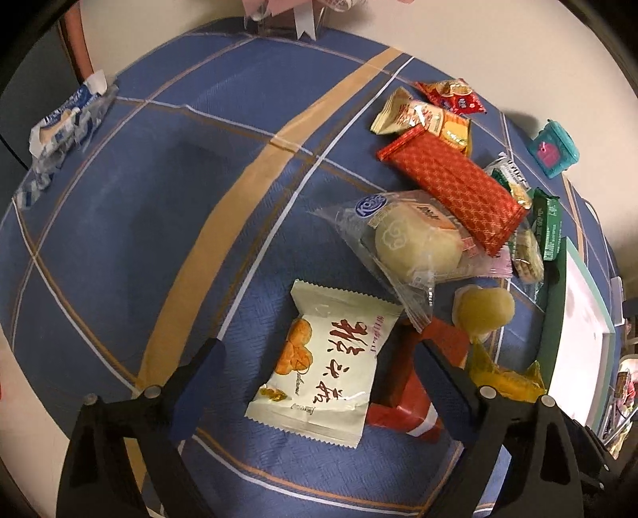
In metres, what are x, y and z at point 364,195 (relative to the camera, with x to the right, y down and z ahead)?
(0.035, -0.058, 0.174)

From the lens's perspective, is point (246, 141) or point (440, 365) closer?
point (440, 365)

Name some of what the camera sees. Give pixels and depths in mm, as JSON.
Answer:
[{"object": "flat red packet", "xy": [403, 383], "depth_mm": 121}]

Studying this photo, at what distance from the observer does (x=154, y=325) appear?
0.420 ft

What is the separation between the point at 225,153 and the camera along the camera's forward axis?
170 mm

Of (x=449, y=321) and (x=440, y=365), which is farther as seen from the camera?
(x=449, y=321)

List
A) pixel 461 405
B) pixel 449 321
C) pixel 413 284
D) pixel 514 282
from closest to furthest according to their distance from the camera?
pixel 461 405 → pixel 413 284 → pixel 449 321 → pixel 514 282

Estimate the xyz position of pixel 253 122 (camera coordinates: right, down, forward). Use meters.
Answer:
(-0.058, -0.134, 0.183)

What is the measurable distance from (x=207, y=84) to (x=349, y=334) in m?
0.295

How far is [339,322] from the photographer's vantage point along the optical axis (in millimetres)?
128

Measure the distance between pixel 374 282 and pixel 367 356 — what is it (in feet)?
0.168

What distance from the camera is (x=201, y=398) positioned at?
7.8 centimetres

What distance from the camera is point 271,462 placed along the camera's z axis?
0.375 ft

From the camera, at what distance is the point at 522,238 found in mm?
161

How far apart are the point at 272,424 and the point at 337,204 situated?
14.8cm

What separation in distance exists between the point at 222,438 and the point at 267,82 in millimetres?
323

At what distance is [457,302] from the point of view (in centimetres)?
16.1

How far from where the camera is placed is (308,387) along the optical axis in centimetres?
11.9
